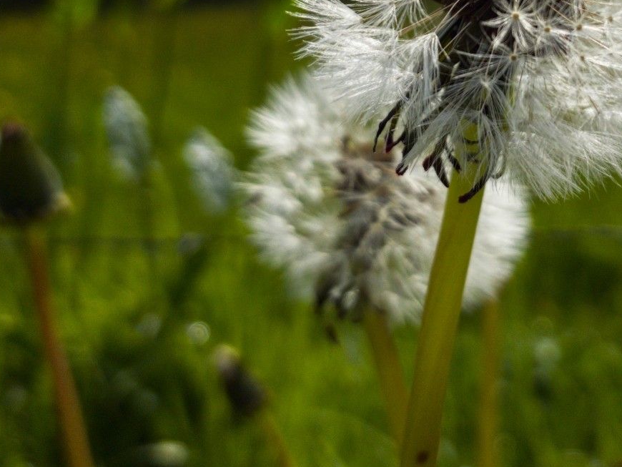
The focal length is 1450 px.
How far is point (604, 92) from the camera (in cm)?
16.7
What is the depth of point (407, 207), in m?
0.21
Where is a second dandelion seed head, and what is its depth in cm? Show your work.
Position in the image: (359, 212)
Endpoints: (250, 138), (496, 289)
Size in pixels = sqrt((496 - 250)^2 + (289 - 138)^2) = 289 px
Actual size ≈ 4.2 cm
Distance = focal length * actual size / size in pixels = 1450 * 4.2 / 289 = 21.1 cm
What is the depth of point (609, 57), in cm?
17.0
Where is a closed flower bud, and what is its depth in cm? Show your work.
Position in the image: (24, 178)
Endpoints: (7, 122), (37, 221)
Size in pixels = sqrt((37 - 7)^2 + (221 - 122)^2) = 103 px
Actual size ≈ 1.5 cm
Distance = focal length * actual size / size in pixels = 1450 * 1.5 / 103 = 21.1 cm
